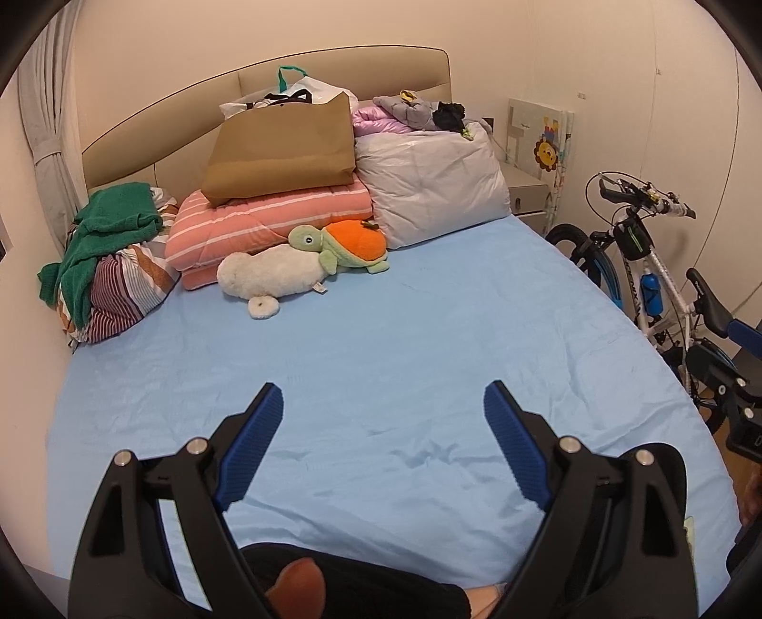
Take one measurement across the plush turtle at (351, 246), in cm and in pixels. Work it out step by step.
True size ≈ 23.3 cm
Edges: (295, 248), (386, 246)
Apparent size = √((386 − 295)² + (248 − 246)²) = 91 px
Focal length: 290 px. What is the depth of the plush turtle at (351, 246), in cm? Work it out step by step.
Distance = focal length × true size ÷ apparent size = 290 × 23.3 ÷ 91 = 74.3 cm
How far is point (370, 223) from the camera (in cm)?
74.2
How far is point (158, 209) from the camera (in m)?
0.785
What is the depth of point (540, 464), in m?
0.070
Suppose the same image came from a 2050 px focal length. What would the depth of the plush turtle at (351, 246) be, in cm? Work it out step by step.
Distance = focal length × true size ÷ apparent size = 2050 × 23.3 ÷ 91 = 524.9 cm
